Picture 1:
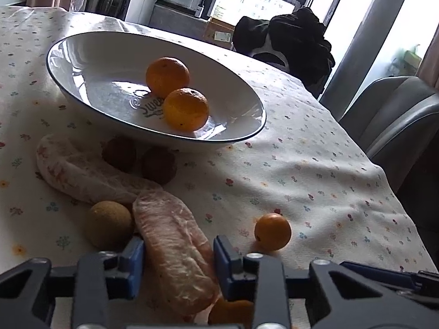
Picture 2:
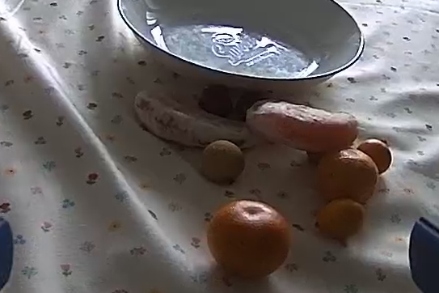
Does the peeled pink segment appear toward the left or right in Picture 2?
right
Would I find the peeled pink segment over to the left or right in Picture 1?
left
